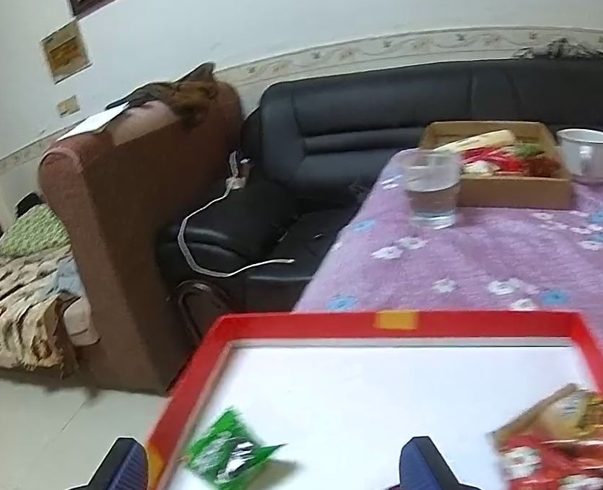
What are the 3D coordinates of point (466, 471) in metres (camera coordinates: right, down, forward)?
(0.089, 0.113, 0.198)

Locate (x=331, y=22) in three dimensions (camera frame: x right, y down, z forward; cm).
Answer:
(13.3, -94.0, 170.0)

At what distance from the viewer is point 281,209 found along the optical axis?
1.556 meters

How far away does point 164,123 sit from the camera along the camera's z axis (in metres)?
1.391

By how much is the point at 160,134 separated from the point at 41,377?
1.240m

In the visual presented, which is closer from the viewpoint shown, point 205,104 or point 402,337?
point 402,337

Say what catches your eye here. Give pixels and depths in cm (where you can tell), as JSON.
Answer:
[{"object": "green packet", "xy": [230, 453], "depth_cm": 21.5}, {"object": "black leather sofa", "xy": [421, 101], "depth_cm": 149.5}, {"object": "floral border strip", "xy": [476, 42], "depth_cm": 155.8}, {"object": "brown armchair", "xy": [122, 214], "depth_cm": 124.5}, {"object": "clear plastic cup", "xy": [431, 187]}]

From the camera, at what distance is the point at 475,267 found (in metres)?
0.389

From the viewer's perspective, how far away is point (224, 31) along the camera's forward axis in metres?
1.835

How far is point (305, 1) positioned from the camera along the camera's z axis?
5.520ft

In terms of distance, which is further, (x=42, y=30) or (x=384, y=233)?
(x=42, y=30)

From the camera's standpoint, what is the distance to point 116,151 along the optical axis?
3.967ft

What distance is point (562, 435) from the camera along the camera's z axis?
167mm

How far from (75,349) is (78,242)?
48.8cm

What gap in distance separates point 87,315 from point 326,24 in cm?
146.1

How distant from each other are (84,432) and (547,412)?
62.06 inches

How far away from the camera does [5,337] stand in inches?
60.82

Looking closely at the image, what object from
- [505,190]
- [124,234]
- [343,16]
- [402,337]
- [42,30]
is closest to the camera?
[402,337]
